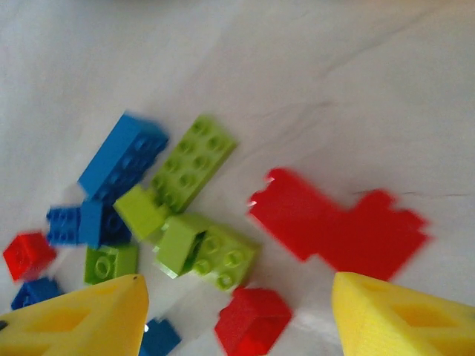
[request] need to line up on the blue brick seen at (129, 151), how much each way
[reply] Left 0.071 metres / up 0.004 metres.
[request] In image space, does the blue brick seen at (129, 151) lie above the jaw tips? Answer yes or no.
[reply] Yes.
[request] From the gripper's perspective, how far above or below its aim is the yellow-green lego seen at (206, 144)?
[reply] Up 0.010 metres.
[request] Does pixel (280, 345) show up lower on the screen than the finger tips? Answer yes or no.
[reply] Yes.
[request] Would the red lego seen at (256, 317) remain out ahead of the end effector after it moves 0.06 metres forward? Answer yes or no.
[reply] No.
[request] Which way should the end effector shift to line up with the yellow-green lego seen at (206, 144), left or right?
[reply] Left.
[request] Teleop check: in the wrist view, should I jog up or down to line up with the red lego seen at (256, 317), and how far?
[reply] Down 0.054 metres.
